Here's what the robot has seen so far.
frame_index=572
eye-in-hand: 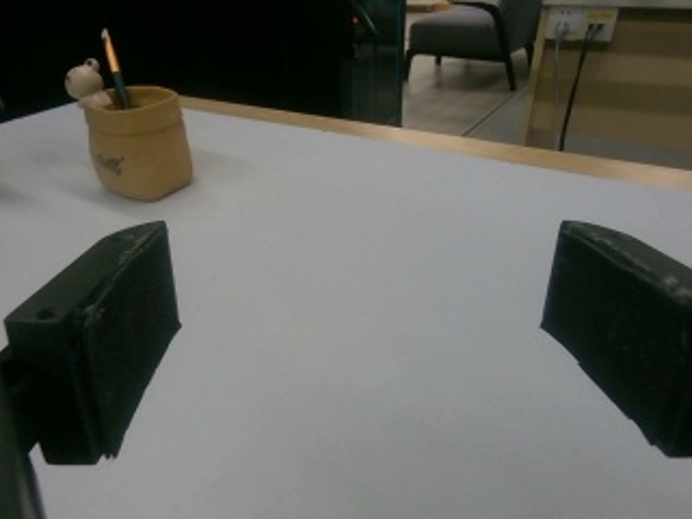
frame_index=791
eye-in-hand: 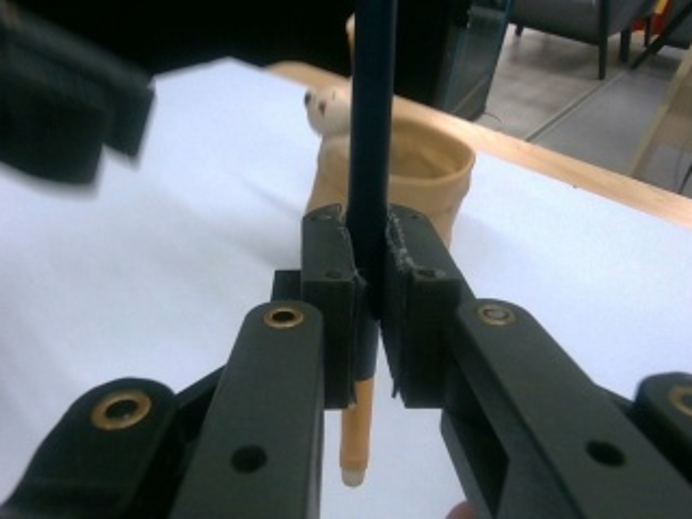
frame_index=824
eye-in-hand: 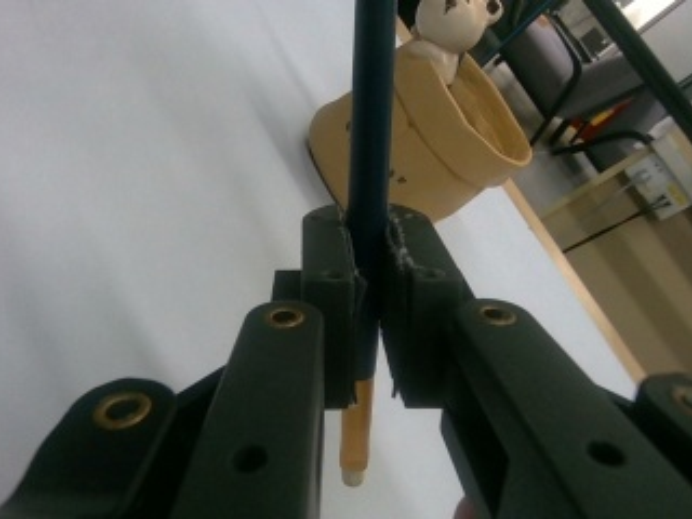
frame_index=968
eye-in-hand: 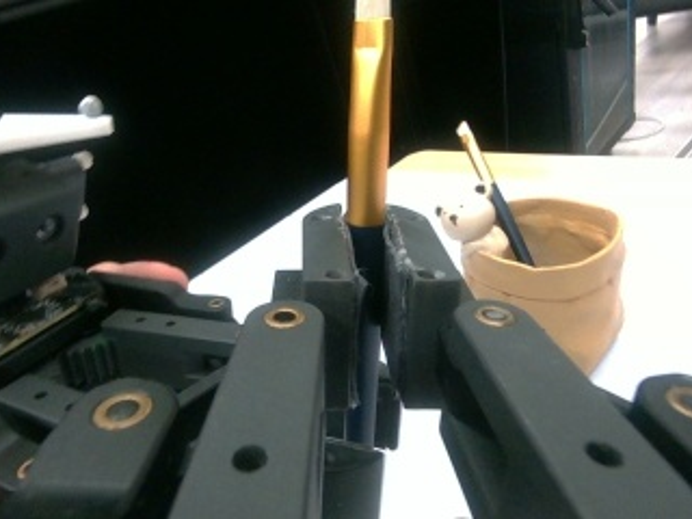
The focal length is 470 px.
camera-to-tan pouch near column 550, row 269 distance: 213mm
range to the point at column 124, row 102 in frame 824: 177mm
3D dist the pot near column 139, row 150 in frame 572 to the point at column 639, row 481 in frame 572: 365mm
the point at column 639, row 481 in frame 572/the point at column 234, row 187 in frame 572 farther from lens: the point at column 234, row 187 in frame 572
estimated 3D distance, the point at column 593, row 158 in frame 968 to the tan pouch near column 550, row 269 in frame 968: 335mm
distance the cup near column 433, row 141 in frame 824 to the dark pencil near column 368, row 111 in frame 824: 103mm
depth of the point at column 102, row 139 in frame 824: 163mm
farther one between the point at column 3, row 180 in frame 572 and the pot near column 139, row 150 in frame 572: the point at column 3, row 180 in frame 572
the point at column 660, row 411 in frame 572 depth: 78mm
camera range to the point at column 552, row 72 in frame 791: 2955mm
